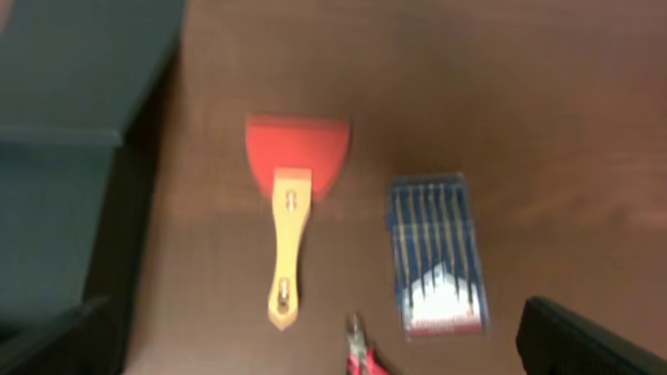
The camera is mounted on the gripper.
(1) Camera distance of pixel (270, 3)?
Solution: 454 millimeters
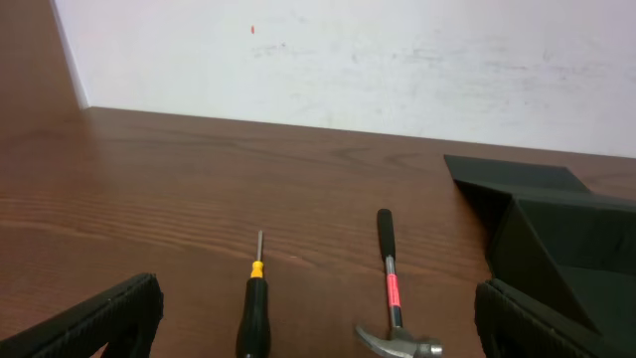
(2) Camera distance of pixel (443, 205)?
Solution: 427 millimeters
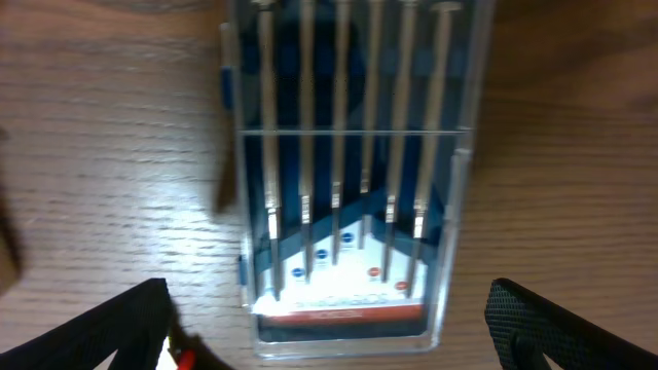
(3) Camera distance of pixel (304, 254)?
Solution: 119 millimeters
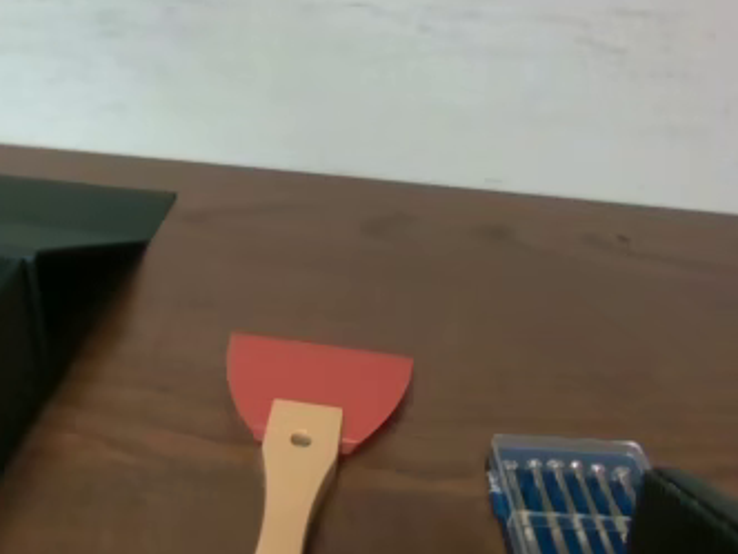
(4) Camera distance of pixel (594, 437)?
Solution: 373 millimeters
